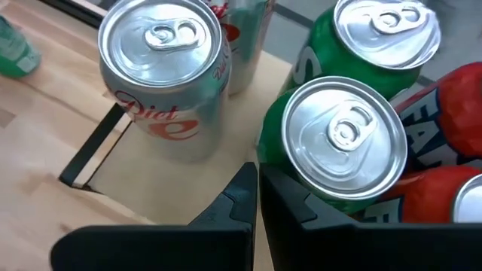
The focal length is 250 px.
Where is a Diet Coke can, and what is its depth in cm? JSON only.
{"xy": [166, 75], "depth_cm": 10.4}
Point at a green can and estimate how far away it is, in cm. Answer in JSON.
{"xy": [343, 143], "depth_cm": 10.0}
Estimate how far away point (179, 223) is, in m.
0.198
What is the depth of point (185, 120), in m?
0.122
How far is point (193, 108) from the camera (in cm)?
11.5
